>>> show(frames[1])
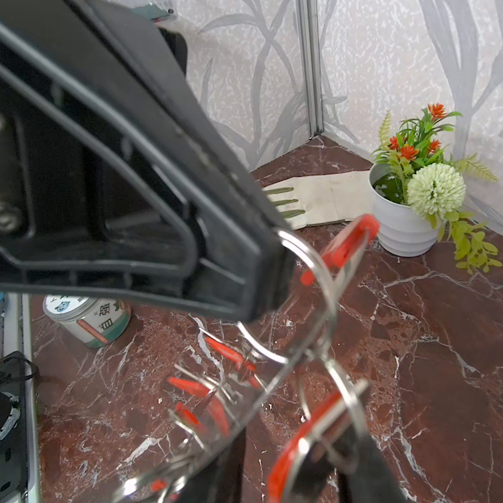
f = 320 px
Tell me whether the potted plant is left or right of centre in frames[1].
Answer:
Right.
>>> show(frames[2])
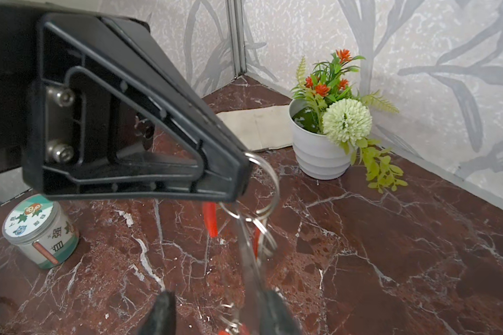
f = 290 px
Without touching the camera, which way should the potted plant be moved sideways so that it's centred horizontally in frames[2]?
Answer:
Left.
